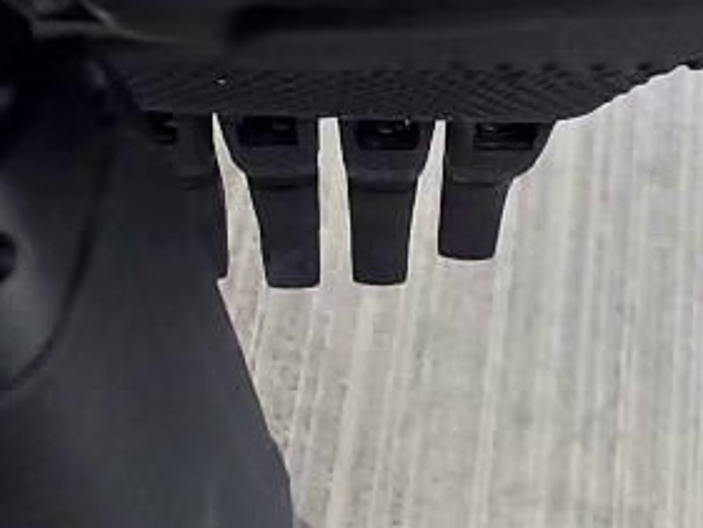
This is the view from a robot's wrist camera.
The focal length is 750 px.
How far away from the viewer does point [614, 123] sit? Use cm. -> about 63.8 centimeters
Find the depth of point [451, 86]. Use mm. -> about 82 millimeters
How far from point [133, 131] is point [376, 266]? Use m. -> about 0.122 meters
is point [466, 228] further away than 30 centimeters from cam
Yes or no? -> no
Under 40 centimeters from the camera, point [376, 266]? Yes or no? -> yes
